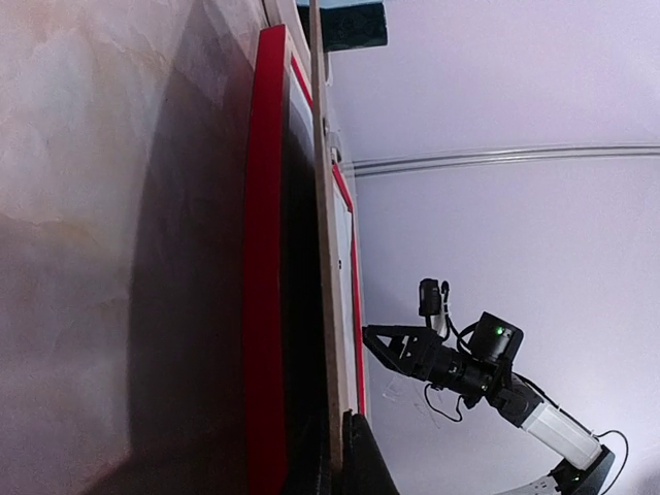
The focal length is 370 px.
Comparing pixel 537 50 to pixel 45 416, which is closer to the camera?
pixel 45 416

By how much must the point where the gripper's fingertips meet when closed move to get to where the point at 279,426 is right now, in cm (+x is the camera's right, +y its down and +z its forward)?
(-2.5, 3.1, 5.9)

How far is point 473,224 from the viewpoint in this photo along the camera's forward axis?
82.5 centimetres

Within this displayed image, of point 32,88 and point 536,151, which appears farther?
point 536,151

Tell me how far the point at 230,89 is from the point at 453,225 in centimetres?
74.3

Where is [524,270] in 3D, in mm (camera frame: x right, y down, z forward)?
(454, 52, 775)

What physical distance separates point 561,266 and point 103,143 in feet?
2.99

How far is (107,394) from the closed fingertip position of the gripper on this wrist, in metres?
0.06

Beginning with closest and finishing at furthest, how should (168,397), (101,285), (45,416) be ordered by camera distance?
1. (45,416)
2. (101,285)
3. (168,397)

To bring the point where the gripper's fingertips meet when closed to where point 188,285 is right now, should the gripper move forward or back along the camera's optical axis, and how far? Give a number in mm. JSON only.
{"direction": "forward", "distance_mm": 35}

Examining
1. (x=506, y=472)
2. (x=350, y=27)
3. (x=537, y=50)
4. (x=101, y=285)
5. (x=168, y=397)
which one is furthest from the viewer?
(x=506, y=472)

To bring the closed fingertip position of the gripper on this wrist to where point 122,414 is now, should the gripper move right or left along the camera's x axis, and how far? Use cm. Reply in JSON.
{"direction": "left", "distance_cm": 6.0}

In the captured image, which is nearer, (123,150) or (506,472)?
(123,150)

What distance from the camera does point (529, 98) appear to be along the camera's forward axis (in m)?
0.60

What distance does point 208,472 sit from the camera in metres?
0.12

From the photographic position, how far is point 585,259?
0.74 m

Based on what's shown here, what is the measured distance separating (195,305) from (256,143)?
4.21 inches

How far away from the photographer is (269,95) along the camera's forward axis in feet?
0.69

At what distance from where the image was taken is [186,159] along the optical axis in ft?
0.44

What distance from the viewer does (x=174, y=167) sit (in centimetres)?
12.6

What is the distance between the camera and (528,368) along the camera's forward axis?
0.72m

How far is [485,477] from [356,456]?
33.62 inches

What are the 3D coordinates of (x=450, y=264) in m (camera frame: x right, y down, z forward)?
(0.276, 0.037, 0.816)

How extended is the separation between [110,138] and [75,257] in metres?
0.04

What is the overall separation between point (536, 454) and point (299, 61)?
901 millimetres

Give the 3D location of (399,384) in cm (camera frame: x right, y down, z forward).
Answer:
(15.4, 30.6, 77.4)

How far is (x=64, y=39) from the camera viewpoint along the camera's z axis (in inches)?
2.71
